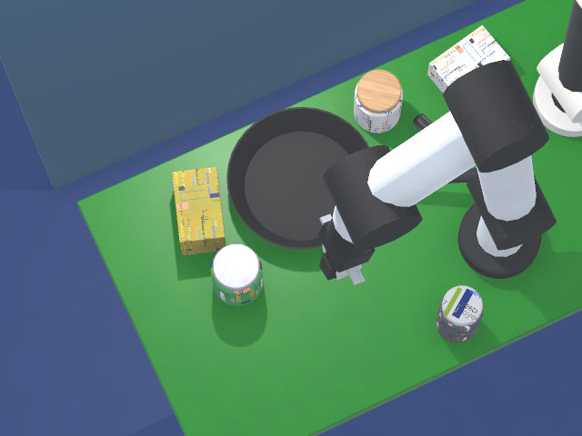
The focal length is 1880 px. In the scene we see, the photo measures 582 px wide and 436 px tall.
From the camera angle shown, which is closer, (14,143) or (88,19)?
(88,19)

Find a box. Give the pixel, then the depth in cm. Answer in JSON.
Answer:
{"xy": [466, 57], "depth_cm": 304.4}

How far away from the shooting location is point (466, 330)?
113.22 inches

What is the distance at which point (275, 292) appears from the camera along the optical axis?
117.46 inches

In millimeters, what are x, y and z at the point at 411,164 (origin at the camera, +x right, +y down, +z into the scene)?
(156, -69, 2427)

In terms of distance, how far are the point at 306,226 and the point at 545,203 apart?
0.418m

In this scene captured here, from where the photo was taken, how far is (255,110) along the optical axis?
13.232 ft

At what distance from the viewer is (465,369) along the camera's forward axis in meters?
3.862

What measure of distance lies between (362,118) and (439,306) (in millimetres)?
345

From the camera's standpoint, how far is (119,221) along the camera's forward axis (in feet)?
9.909

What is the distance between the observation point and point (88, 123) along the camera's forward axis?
12.229 feet

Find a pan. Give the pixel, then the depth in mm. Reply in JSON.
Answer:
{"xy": [291, 173], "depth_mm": 3038}

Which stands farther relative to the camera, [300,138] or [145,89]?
[145,89]

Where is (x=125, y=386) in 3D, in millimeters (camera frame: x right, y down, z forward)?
(-341, 346, 3856)

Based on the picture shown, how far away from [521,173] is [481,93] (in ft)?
0.763

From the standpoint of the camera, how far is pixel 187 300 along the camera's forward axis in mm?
2981

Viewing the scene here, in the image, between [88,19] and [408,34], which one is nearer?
[88,19]

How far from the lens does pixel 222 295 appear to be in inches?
115.65

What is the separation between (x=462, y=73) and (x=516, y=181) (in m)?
0.513
